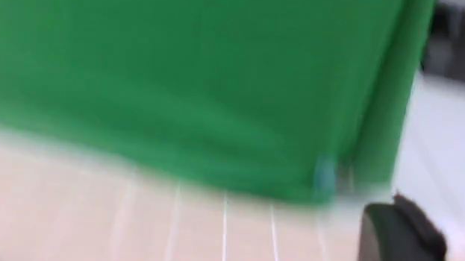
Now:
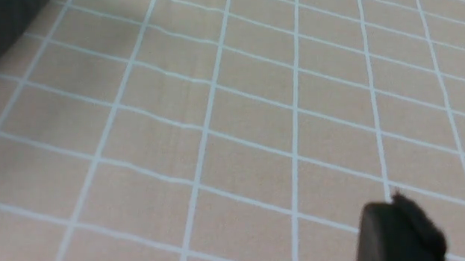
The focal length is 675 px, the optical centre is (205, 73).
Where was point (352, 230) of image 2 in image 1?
out of view
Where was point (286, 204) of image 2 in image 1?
out of view
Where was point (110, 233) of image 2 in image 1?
out of view
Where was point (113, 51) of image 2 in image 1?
out of view
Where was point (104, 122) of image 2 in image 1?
out of view
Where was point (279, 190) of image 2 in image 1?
out of view
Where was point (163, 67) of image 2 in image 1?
out of view
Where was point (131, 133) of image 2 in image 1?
out of view
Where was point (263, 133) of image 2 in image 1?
out of view
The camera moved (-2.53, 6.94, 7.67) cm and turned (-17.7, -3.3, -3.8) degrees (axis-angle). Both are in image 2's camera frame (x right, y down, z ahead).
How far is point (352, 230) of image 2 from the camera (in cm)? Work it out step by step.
In image 1: out of view, so can't triangulate
Depth by eye ≈ 31.6 cm
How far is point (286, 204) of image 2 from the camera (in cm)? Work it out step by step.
In image 1: out of view, so can't triangulate
Depth by eye ≈ 32.1 cm
